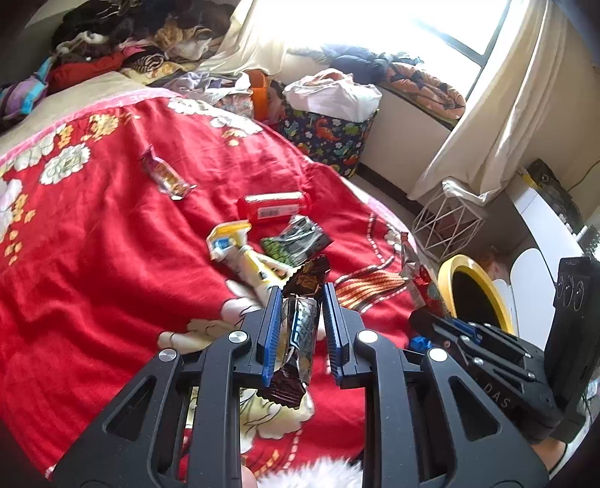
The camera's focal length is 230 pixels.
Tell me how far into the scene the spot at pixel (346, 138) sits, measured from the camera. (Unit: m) 1.07 m
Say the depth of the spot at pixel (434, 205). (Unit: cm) 122 cm
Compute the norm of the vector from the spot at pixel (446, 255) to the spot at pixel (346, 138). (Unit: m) 0.91 m
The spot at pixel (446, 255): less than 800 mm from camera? no
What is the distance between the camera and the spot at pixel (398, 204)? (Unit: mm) 1481 mm
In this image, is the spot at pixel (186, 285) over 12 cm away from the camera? yes
